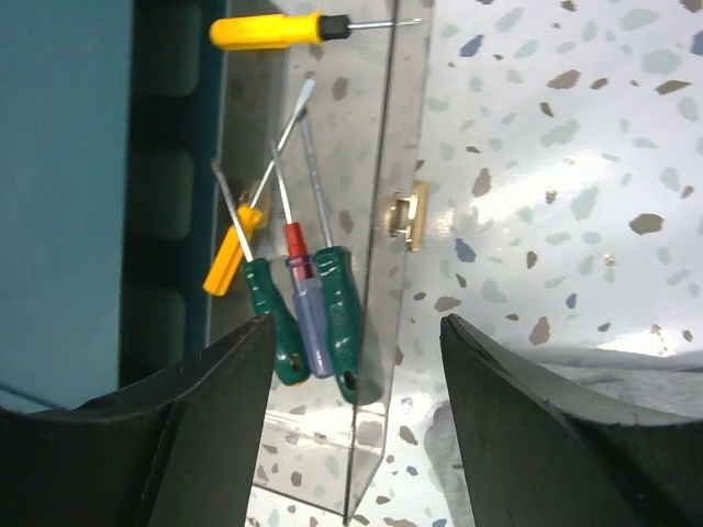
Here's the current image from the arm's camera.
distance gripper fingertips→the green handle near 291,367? 14.5 centimeters.
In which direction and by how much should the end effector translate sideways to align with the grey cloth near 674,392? Right: 20.0 centimeters.
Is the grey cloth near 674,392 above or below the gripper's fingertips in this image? Below.
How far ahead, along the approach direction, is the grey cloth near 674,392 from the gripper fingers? 3.2 centimeters.
